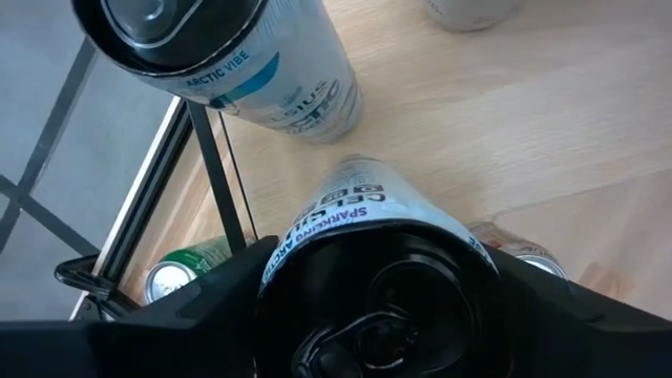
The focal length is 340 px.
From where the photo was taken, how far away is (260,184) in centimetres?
23.9

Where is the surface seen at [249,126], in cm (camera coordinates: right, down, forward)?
(-6.3, -4.6, 23.8)

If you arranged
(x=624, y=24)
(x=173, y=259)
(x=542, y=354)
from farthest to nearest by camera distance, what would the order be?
(x=173, y=259)
(x=624, y=24)
(x=542, y=354)

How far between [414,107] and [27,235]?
185.2cm

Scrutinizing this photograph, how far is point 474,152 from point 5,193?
1.955 meters

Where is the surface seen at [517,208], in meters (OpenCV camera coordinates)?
(0.111, 0.010, 0.211)

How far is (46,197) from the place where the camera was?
1411mm

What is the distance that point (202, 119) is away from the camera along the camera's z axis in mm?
210

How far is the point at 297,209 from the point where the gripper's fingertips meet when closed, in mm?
132

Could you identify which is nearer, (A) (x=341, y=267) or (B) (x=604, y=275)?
(A) (x=341, y=267)

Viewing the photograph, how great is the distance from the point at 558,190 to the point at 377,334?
0.612 ft

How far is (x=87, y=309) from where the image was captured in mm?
403

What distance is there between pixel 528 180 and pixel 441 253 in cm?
16.7

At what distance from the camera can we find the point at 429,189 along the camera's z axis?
21.9cm

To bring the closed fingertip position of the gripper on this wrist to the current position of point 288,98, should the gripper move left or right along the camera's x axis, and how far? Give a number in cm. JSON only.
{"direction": "left", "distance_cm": 2.7}

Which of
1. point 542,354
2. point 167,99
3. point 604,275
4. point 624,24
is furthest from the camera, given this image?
point 167,99

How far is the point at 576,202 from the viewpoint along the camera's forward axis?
0.334 m

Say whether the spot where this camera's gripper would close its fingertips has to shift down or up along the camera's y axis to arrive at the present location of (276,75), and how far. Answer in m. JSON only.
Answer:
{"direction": "up", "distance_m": 0.051}

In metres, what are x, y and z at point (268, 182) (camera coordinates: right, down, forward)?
(-0.049, -0.007, 0.238)

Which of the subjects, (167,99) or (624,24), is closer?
(624,24)

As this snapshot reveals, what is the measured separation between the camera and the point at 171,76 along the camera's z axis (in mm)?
78

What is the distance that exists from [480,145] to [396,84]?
0.066 meters

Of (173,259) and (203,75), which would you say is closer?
(203,75)

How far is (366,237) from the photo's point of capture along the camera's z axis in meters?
0.072

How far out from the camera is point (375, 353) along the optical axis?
0.072m

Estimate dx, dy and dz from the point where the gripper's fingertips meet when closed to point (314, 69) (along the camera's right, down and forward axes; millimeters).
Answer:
(-18, -59, 2)

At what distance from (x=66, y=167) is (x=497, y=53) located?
1.695 metres
